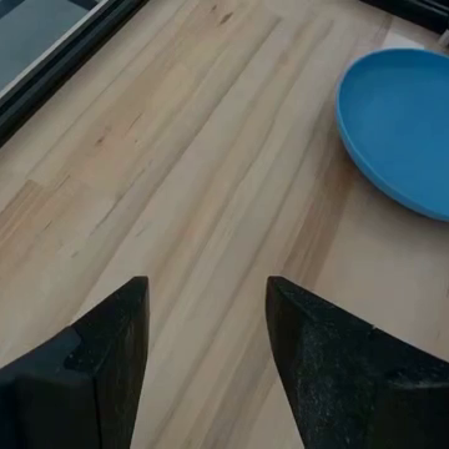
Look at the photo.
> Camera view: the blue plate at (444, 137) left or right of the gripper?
right
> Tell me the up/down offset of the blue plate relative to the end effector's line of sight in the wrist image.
up 0.3 inches
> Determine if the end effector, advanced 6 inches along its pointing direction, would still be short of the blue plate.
yes
